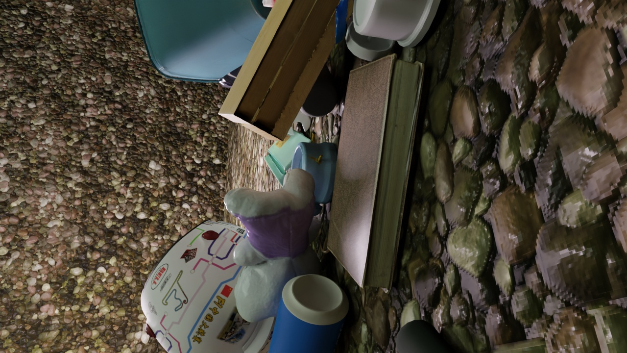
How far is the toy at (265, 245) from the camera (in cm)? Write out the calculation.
Endpoints: (244, 187), (259, 321)
Physical size: about 17.5 cm
Apparent size = sqrt((259 - 244)^2 + (321 - 187)^2) = 135 px
Focal length: about 450 px
Distance from the camera = focal length * physical size / apparent size = 450 * 17.5 / 135 = 58.3 cm
